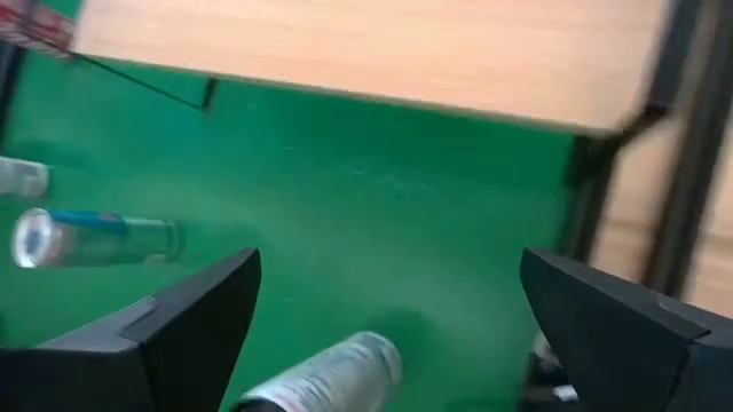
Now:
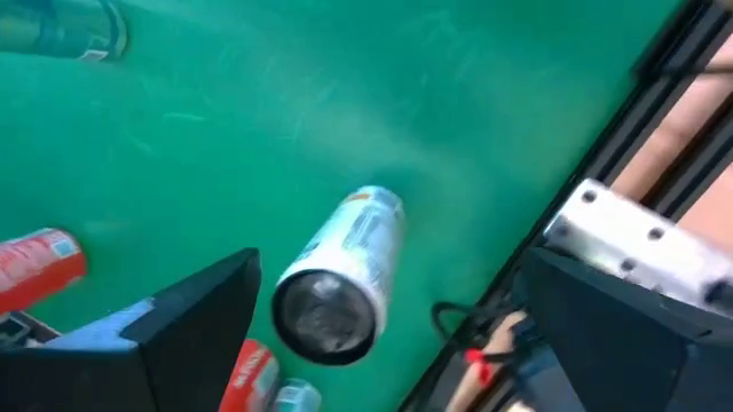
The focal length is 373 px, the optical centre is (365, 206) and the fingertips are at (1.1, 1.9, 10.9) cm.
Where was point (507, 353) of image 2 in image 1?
out of view
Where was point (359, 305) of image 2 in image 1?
out of view
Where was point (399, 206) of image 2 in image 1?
[386, 348]
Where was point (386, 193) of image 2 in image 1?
[376, 337]
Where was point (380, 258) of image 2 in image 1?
[336, 395]
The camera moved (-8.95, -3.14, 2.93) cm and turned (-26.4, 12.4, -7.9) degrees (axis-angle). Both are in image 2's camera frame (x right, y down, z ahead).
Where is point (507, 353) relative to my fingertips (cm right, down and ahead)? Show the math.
Match in image 1: out of view, so can't triangulate
Depth ≈ 31.8 cm
Right of the camera ≈ 12.3 cm
Down from the camera ≈ 12.6 cm
Offset = (right, down, depth) - fingertips = (12.3, 12.6, 31.8) - (1.1, 1.9, 10.9) = (11.2, 10.7, 20.9) cm
Between the fingers? no
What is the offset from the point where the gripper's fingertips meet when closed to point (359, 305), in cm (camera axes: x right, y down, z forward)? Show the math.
Match in image 1: out of view, so can't triangulate
Depth ≈ 17.8 cm
Right of the camera = (x - centre x) * depth / focal length = (359 - 365) * 17.8 / 373 = -0.3 cm
Down from the camera = (y - centre y) * depth / focal length = (305 - 206) * 17.8 / 373 = 4.7 cm
Offset = (right, down, depth) - fingertips = (-0.3, 4.7, 17.8) - (1.1, 1.9, 10.9) = (-1.4, 2.8, 6.9) cm
Between the fingers? no
